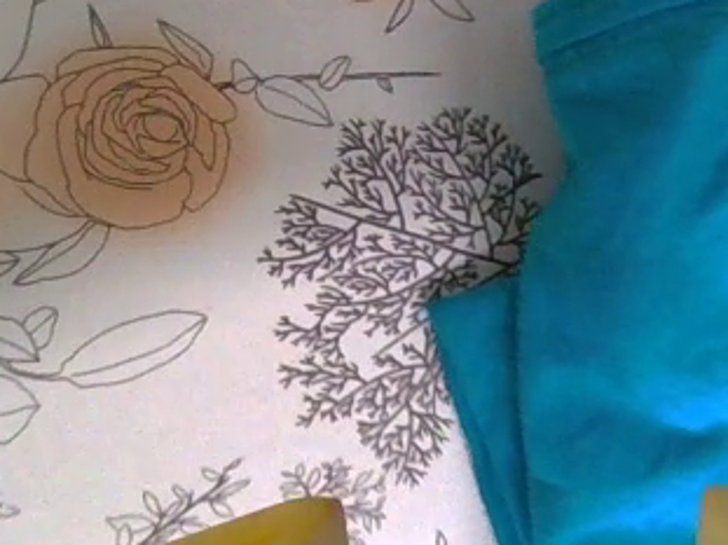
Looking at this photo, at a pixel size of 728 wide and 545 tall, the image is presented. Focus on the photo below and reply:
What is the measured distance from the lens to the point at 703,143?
0.12 m

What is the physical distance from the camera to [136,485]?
0.14 metres

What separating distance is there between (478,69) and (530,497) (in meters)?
0.07

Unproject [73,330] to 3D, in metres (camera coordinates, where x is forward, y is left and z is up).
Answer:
(0.137, 0.040, -0.008)

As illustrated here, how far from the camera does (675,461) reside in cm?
14.2

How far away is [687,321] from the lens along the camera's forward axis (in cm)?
13.1

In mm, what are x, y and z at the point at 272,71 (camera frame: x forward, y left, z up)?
(137, 13, 30)

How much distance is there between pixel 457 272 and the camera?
0.15 metres

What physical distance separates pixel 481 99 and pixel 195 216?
0.155 feet

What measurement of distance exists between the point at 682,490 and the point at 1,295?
0.10 meters

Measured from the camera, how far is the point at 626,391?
0.14 m

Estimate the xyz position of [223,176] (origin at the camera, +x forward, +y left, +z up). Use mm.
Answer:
(138, 20, 14)

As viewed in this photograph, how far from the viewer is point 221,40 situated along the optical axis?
0.441 feet

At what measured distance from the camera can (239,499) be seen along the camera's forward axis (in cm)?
14.6

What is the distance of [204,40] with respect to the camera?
134mm

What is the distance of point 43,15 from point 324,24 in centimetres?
3.8

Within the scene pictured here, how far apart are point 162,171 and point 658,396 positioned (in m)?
0.08
